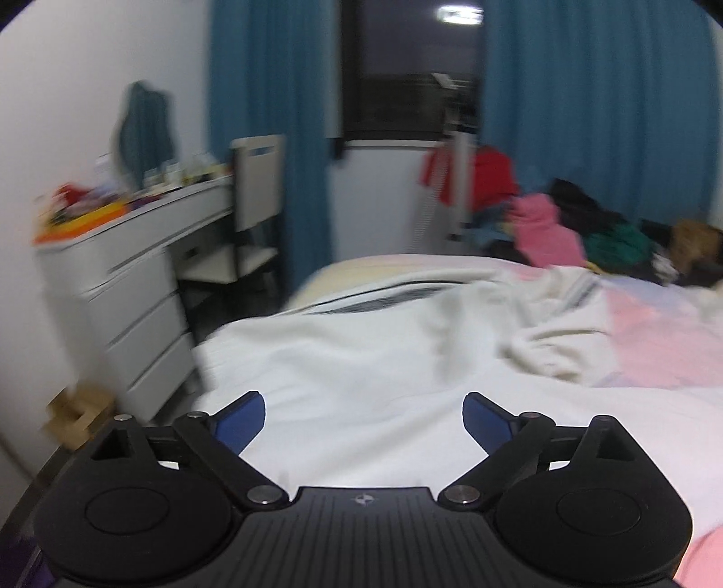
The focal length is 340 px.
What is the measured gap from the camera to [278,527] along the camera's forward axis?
0.169 feet

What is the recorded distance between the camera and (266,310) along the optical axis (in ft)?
5.91

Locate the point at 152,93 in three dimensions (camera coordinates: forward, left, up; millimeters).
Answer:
(1101, 965, 1050)

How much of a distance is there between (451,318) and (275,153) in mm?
1130

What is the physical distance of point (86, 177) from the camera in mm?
910

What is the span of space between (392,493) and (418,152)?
5.982 feet

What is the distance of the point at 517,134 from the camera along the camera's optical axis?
137.9 centimetres

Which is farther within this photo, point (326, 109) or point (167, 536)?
point (326, 109)

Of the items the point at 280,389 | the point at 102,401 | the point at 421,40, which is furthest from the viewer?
the point at 421,40

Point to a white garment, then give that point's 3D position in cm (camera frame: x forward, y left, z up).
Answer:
[361, 375], at (38.5, -0.2, -6.4)

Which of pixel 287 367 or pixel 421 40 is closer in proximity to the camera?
pixel 287 367

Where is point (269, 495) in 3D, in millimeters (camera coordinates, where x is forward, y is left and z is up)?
(60, 18, -36)

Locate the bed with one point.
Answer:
[654,343]

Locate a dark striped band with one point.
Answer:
(374, 303)

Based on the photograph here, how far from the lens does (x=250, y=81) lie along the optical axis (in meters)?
1.51

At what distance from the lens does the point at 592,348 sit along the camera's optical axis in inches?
15.14

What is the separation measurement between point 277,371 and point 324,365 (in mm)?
58

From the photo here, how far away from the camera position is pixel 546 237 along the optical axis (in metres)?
1.25

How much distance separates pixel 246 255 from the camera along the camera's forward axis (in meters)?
1.42

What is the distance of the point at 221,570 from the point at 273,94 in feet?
6.62
